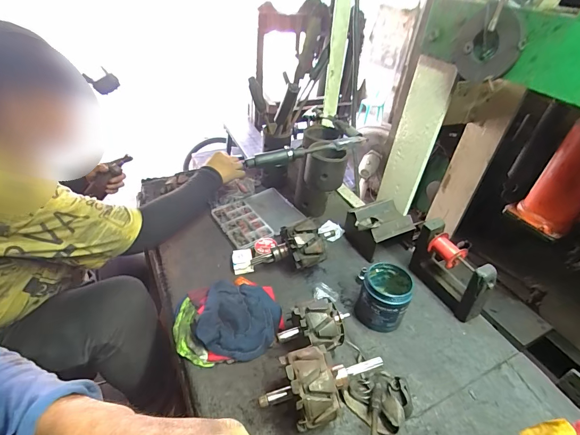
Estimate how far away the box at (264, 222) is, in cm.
88.3
